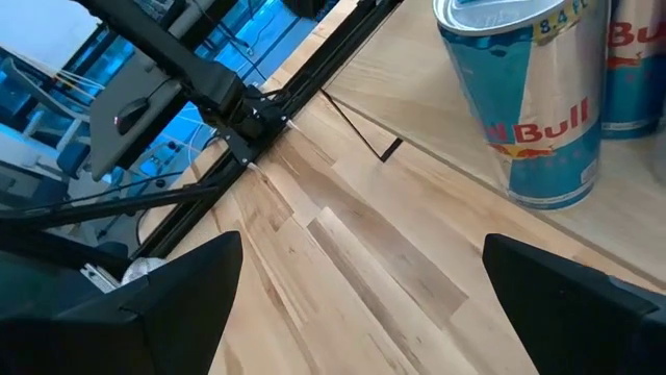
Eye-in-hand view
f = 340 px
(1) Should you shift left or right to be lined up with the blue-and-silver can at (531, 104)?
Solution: right
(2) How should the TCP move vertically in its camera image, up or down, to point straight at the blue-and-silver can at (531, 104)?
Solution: up
